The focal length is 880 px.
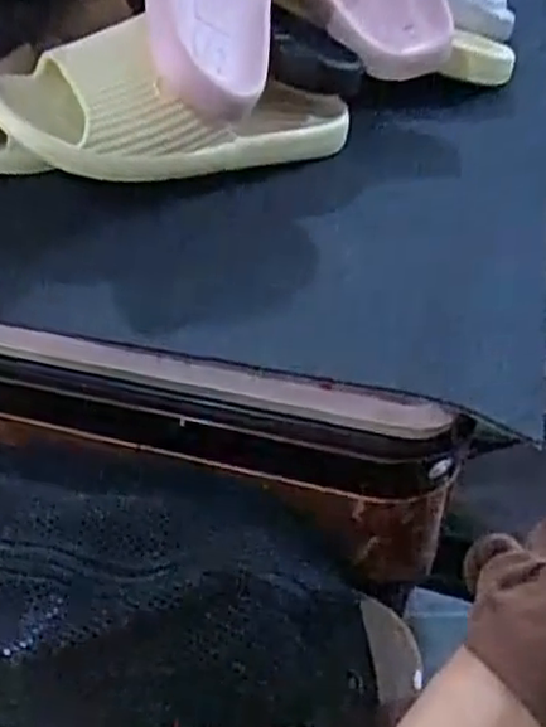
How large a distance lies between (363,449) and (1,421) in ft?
0.671

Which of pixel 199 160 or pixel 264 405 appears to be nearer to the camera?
pixel 264 405

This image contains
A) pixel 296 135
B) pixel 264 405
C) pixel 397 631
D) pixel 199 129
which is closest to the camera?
pixel 264 405

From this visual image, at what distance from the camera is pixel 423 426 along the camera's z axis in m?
0.430

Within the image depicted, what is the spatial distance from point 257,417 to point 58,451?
0.400ft

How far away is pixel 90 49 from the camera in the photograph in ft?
1.625

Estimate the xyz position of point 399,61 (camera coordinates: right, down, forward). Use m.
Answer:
(0.087, -0.215, 0.649)

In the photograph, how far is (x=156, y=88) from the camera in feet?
1.697

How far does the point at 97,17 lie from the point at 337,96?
175 millimetres

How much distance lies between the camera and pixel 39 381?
464 millimetres

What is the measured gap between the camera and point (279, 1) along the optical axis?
61.1 centimetres

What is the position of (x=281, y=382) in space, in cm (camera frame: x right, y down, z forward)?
(0.3, 1.0, 43.2)

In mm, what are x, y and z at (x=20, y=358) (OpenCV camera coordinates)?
(-135, -3, 459)

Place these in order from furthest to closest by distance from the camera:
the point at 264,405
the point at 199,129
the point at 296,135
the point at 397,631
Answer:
the point at 296,135 > the point at 199,129 > the point at 397,631 > the point at 264,405

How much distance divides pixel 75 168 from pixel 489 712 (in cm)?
37.5

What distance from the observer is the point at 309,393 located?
430 millimetres

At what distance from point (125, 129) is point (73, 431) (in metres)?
0.187

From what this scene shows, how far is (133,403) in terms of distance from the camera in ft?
1.489

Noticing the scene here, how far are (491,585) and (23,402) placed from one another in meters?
0.261

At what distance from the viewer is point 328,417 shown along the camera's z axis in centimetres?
43.3

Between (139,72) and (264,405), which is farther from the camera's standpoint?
(139,72)

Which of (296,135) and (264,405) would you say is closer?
(264,405)

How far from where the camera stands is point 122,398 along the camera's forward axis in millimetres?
454
